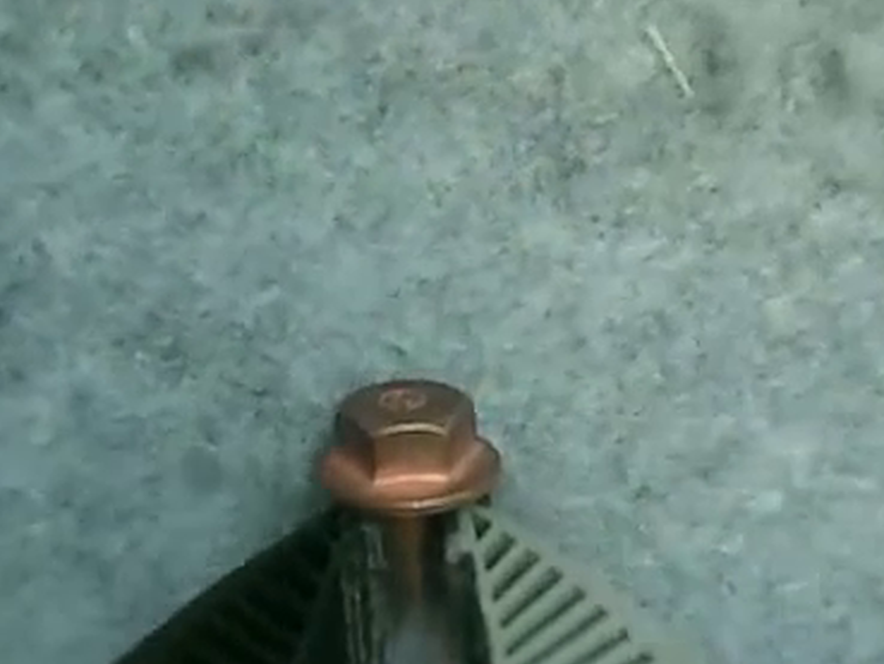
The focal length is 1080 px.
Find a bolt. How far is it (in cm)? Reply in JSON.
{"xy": [408, 449], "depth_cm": 10.7}
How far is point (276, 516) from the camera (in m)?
0.120
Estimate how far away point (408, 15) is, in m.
0.105
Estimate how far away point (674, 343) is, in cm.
11.6
